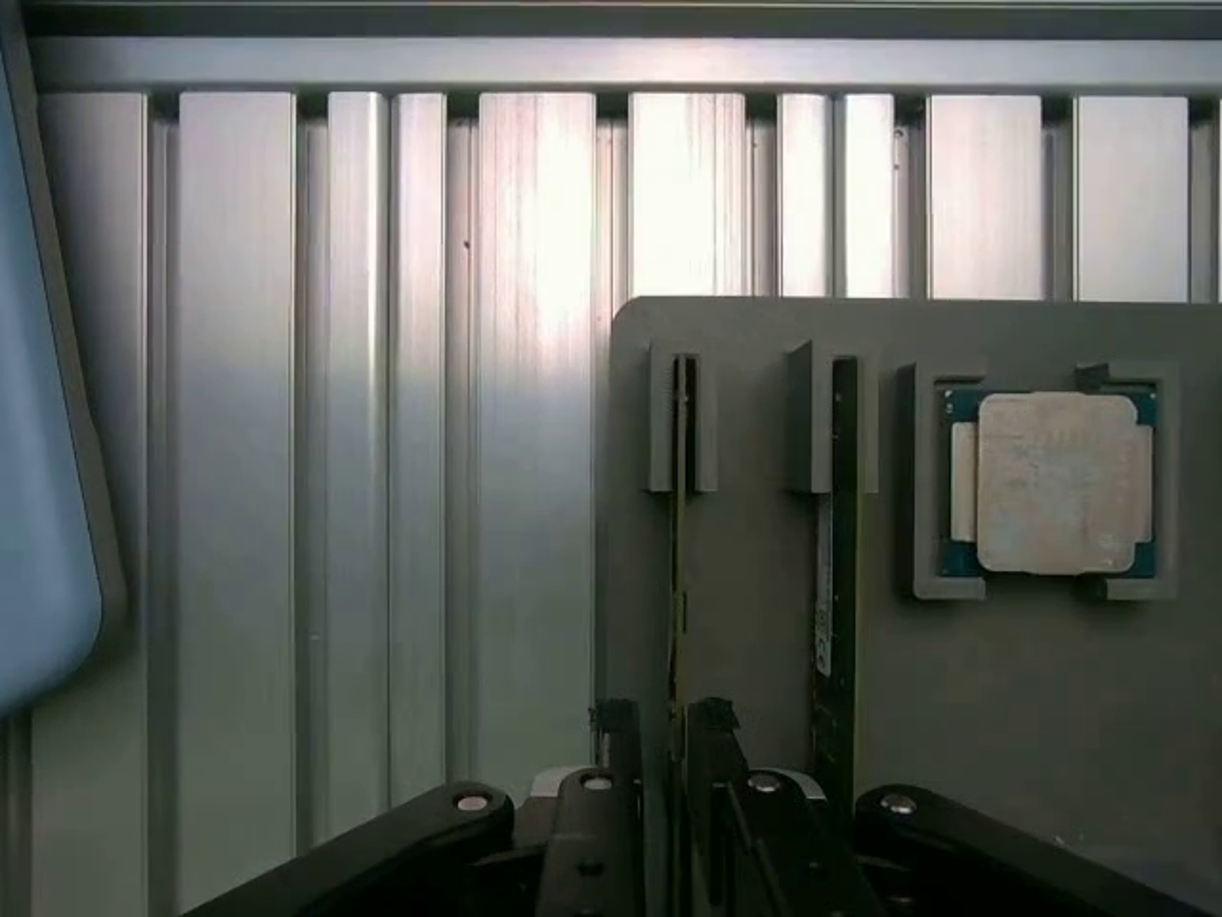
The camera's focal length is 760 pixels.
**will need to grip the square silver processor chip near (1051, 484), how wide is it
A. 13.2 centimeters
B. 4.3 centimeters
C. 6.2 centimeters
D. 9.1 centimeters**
B

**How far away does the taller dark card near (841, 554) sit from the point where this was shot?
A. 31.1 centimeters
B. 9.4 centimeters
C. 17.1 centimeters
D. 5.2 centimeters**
C

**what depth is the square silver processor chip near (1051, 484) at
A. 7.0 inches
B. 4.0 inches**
A

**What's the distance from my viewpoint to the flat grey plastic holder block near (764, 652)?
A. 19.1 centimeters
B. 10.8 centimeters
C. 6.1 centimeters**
A

